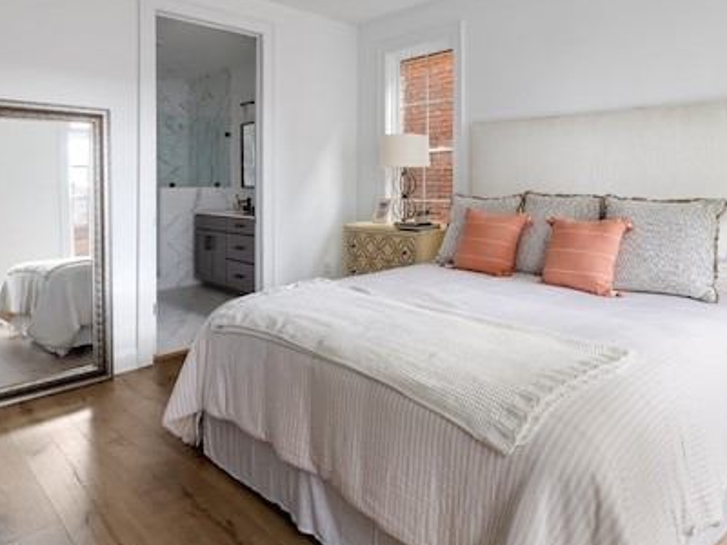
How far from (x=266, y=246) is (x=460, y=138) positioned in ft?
5.48

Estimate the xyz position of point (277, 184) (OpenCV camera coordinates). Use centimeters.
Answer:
(-64, -69, 420)

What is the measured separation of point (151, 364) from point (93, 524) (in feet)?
5.91

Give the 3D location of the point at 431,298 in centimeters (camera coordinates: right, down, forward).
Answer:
(30, 11, 230)

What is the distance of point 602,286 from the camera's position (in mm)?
2307

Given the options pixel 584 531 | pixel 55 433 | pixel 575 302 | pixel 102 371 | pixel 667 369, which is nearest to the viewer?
pixel 584 531

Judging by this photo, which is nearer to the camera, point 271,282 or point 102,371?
point 102,371

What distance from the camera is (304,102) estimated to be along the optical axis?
4264mm

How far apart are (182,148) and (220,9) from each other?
3.22 m

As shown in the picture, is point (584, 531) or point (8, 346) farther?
point (8, 346)

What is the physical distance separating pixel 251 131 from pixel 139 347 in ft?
10.9

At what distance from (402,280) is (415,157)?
1343mm

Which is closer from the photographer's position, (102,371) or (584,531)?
(584,531)

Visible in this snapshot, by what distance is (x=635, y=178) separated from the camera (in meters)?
2.77

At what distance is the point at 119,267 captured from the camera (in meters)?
3.57

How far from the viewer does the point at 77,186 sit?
3369 mm

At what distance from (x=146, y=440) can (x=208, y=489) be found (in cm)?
60

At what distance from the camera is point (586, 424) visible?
116cm

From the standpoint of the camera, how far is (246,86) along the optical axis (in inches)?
248

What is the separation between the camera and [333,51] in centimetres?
440

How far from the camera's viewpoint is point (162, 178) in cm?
659

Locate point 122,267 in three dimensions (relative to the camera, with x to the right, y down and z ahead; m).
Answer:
(-1.48, -0.04, 3.59)

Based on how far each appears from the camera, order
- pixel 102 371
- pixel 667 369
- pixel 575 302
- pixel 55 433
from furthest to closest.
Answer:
pixel 102 371 → pixel 55 433 → pixel 575 302 → pixel 667 369
